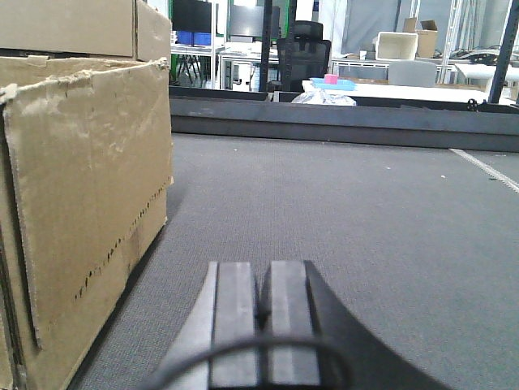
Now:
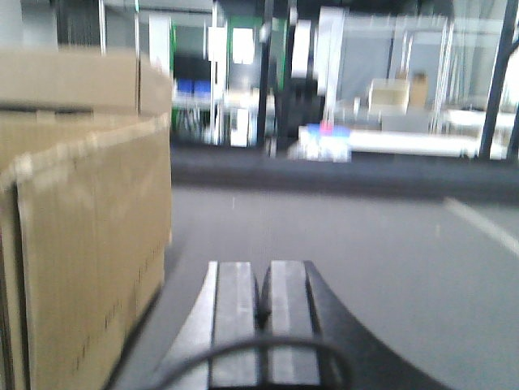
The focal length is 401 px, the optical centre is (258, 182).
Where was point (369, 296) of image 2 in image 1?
[371, 241]
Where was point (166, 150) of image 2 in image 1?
[165, 90]
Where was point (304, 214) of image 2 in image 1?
[307, 163]
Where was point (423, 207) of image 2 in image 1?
[428, 157]
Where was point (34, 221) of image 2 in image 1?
[24, 148]
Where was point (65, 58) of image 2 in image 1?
out of view
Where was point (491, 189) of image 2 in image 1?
[499, 140]
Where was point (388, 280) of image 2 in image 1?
[390, 226]
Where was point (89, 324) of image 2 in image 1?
[90, 260]
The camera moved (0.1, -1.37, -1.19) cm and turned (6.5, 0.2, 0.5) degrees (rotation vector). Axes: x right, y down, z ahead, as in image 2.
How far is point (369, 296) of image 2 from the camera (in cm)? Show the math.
In image 1: (371, 241)
Lens distortion: small
With the camera's turn undone = (371, 241) rotated by (-6.5, -0.2, -0.5) degrees = (373, 287)
Shift in y = 287 - 296 = -9 px, too small to triangulate
Depth ≈ 49.4 cm
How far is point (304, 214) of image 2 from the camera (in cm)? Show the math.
In image 1: (307, 163)
Lens distortion: small
With the camera's turn undone = (307, 163) rotated by (-6.5, -0.2, -0.5) degrees = (306, 208)
Shift in y = 208 - 214 = -6 px, too small to triangulate
Depth ≈ 78.9 cm
